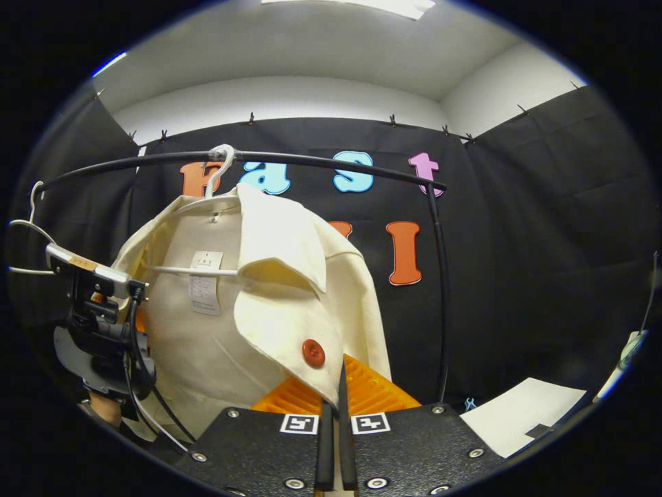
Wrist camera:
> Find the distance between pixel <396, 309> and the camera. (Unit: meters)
0.945m
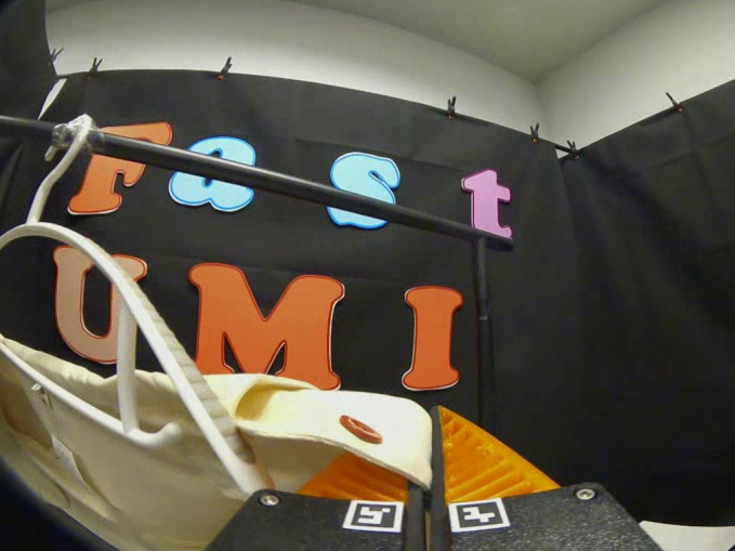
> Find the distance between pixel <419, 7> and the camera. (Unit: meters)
1.399m
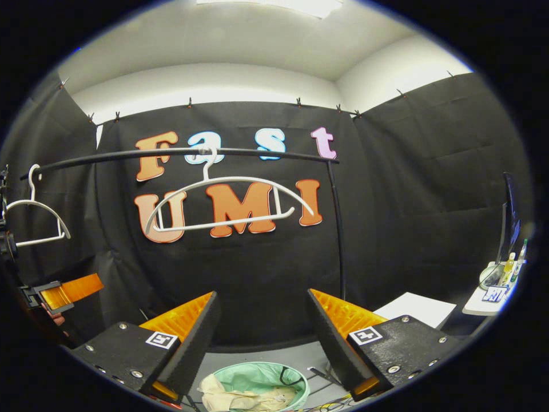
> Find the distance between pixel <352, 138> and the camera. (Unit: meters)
1.369m
